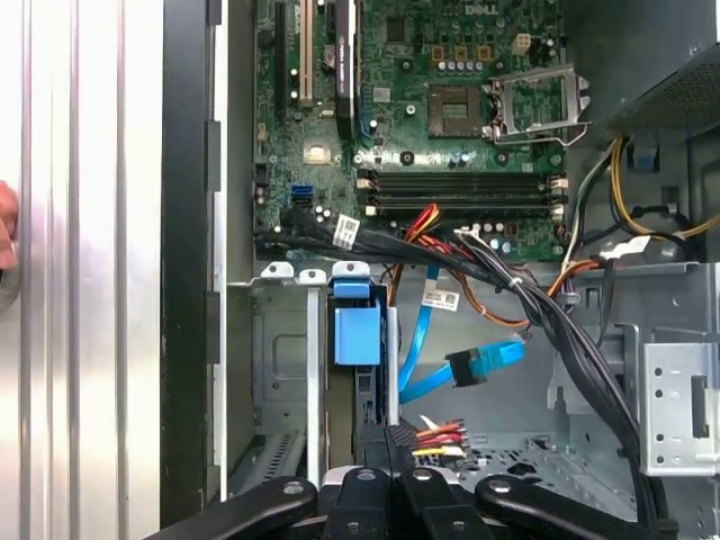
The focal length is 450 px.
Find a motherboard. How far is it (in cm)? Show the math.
Location: (401, 106)
Edge pixels: (257, 127), (566, 130)
Apparent span = √((566 - 257)² + (130 - 127)²) = 309 px
True span ≈ 23.7 cm
Distance = focal length × true span / apparent span = 450 × 23.7 / 309 = 34.5 cm
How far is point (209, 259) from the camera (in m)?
0.196
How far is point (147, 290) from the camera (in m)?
0.368
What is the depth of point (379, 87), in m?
0.355
